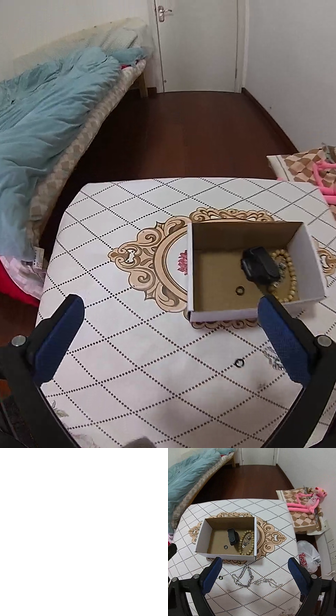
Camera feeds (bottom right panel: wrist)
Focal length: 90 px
Depth to the pink plush toy located at (308,502), please. In inches, please. Format: JSON -> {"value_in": 23.8}
The spot at (227,465) further away than the open cardboard box located at (203,536)? Format: JSON -> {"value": true}
Depth check: is the spot at (194,475) in front of the spot at (284,462) from the camera's point of view? Format: JSON -> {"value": true}
How much distance separates the camera from the white plastic bag located at (308,556)? In inches, please. Format: JSON -> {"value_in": 20.0}
Please tell me the depth of the spot at (226,539) as seen from the camera. In inches, please. Format: JSON -> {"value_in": 11.9}
